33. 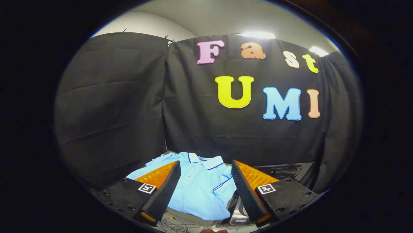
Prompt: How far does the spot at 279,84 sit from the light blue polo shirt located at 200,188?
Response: approx. 93.2 cm

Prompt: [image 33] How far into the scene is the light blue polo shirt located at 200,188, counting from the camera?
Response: approx. 23.8 cm

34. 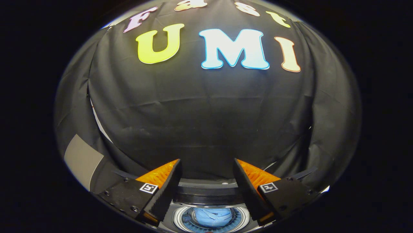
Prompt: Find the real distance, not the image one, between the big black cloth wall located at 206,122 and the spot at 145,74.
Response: approx. 52.1 cm

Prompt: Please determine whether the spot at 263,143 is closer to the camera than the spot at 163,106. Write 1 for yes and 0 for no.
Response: 0

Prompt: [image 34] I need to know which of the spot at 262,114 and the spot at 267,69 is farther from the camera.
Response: the spot at 262,114

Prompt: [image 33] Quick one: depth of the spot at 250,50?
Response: approx. 68.9 cm

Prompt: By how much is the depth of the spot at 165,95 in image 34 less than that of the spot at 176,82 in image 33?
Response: 29.4 cm

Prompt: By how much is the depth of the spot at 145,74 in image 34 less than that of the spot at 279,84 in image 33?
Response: 19.3 cm

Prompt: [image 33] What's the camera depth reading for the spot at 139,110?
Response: approx. 70.3 cm

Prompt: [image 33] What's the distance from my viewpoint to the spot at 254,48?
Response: approx. 67.1 cm

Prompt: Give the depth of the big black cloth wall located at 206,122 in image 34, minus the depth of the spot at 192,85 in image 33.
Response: -21.8 cm

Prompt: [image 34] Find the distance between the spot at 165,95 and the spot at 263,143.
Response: approx. 76.7 cm

